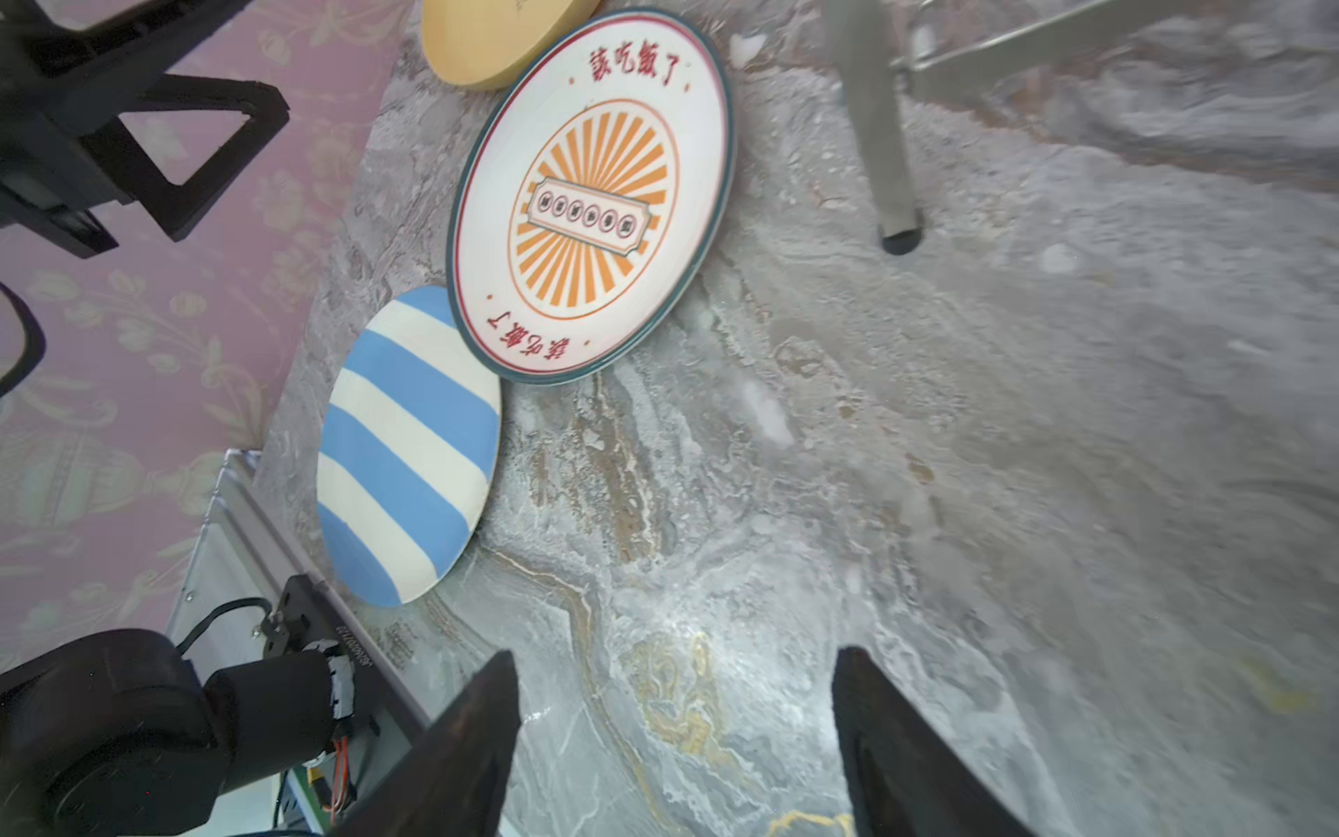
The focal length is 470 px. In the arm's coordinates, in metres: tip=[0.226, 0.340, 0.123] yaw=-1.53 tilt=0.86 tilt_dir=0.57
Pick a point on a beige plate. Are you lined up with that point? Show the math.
Beige plate: at (485, 39)
Where the gripper would land, going straight down: (805, 606)
Error right in the image ≈ -0.212 m
Error up in the image ≈ 0.370 m
Image right, in the arm's axes = (cos(yaw), sin(yaw)) = (cos(-1.53), sin(-1.53)) = (0.041, -0.999)
Image up, in the arm's axes = (-sin(yaw), cos(yaw)) = (0.999, 0.041)
Move = error right × image right + error up × image up = -0.212 × (0.041, -0.999) + 0.370 × (0.999, 0.041) = (0.361, 0.227) m
Goal = tip + move = (0.226, 0.340) + (0.361, 0.227) = (0.587, 0.567) m
Distance to move = √(0.361² + 0.227²) = 0.426 m
Lined up (within 0.02 m)? 0.426 ≥ 0.02, so no
